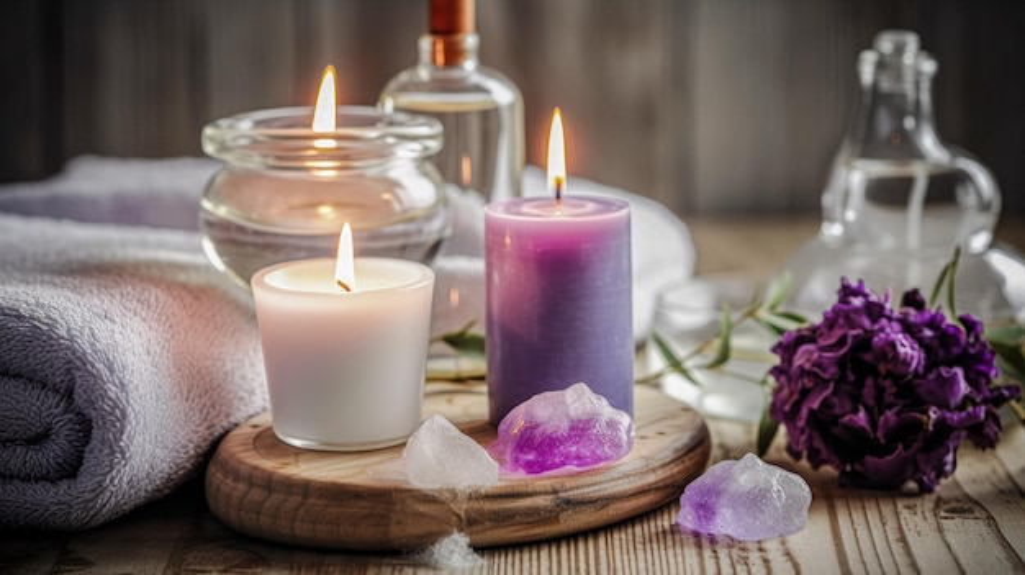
Q1. Compute the real length of the glass jar candle holder. A rough figure will do.
A1. 112 mm.

Q2. Please work out how wide the white candle at (344, 351) is. A rough figure will do.
A2. 83 mm.

Q3. Quick one: the burning candle at (557, 294) or the wooden round tray, which is bigger?
A3. The wooden round tray.

Q4. distance from the glass jar candle holder at (321, 189) to the wooden round tray at (418, 513)? A rough figure will do.
A4. 196 mm.

Q5. How far off is the white candle at (344, 351) from whoever took this picture? A rough figure will do.
A5. 955 mm.

Q6. How wide does the hand have to open to take the burning candle at (557, 294)? A rough figure will do.
A6. 63 mm.

Q7. How far away does the wooden round tray sit from the point where this was shot? A rough figure will do.
A7. 915 mm.

